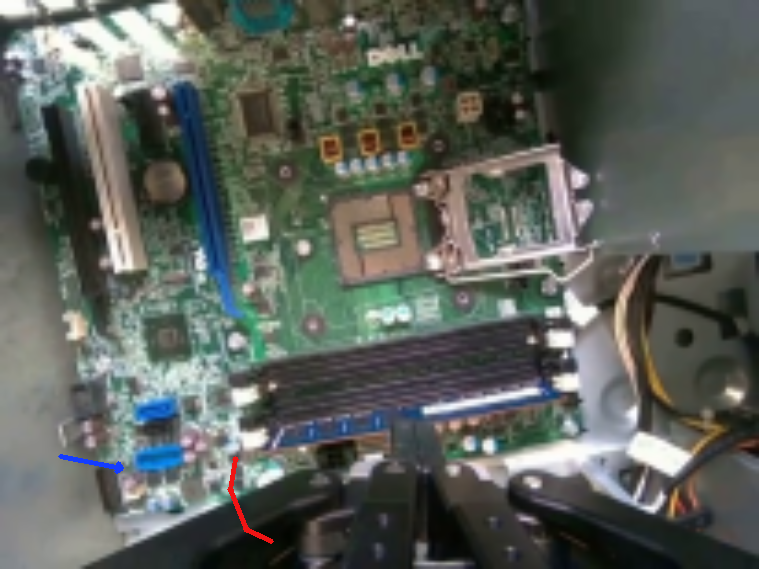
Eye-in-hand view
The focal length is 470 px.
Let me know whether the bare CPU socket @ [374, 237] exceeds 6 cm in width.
No
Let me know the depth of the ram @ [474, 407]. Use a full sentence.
The z-distance from the camera to the ram @ [474, 407] is 20.5 cm.
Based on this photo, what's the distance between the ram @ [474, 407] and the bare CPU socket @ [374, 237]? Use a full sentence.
The actual distance between the ram @ [474, 407] and the bare CPU socket @ [374, 237] is close to 9.2 cm.
